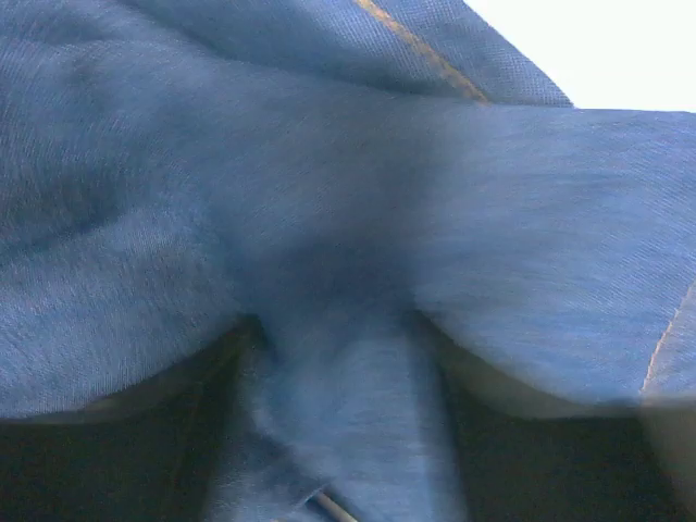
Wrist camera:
What distance lies between the trousers seen at (x=326, y=219) and the tips of the gripper? Use inches.
1.6
